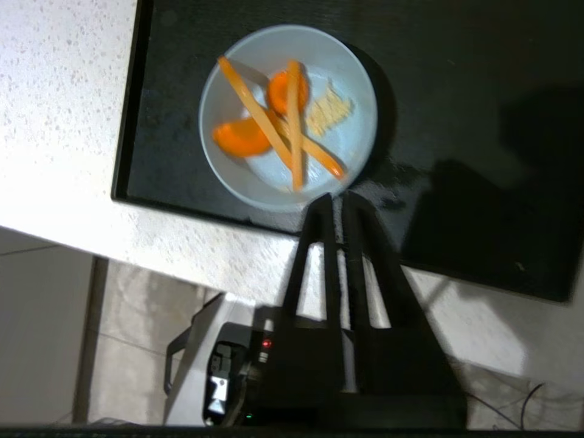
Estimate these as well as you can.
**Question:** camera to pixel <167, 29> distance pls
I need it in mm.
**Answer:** 323 millimeters

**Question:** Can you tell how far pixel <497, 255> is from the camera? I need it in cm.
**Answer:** 27.1 centimeters

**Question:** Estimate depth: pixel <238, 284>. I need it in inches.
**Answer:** 12.8 inches

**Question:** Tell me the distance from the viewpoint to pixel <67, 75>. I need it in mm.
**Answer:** 351 millimeters

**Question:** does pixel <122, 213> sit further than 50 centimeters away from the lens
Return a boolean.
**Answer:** false

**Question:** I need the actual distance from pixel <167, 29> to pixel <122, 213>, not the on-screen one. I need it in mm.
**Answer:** 158 millimeters

